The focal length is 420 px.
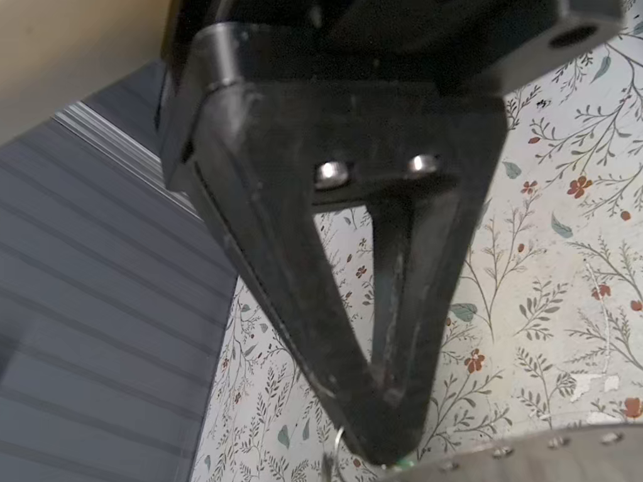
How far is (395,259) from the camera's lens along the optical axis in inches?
4.39

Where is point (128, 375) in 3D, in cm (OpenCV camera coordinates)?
(-29.4, 19.4, 62.7)

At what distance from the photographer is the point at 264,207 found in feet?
0.247

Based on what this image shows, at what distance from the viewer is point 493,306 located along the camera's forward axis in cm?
36.2

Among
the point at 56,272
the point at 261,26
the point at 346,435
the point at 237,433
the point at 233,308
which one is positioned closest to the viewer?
the point at 261,26

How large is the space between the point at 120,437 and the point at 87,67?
0.628 meters

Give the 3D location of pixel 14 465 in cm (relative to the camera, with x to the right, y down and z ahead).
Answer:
(-37.2, 25.5, 48.5)

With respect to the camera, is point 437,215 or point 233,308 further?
point 233,308

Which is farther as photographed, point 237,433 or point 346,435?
point 237,433

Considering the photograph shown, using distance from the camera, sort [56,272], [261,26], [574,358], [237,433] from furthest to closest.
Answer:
[56,272]
[237,433]
[574,358]
[261,26]

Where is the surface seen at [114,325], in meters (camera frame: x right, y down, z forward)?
(-0.321, 0.125, 0.646)

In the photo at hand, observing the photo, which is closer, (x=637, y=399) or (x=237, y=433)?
(x=637, y=399)

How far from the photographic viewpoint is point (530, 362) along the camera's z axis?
1.027 feet

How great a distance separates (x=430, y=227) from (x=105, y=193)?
29.54 inches

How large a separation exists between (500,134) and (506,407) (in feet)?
0.889

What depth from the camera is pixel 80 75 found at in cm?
8.3

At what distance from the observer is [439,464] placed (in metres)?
0.105

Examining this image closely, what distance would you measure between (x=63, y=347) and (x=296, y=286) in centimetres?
62.9

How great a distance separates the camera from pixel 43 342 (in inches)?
22.37

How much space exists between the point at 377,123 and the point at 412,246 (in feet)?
0.109

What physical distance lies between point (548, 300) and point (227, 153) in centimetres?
32.8

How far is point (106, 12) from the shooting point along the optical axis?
76 millimetres

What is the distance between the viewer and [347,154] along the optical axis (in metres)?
0.082
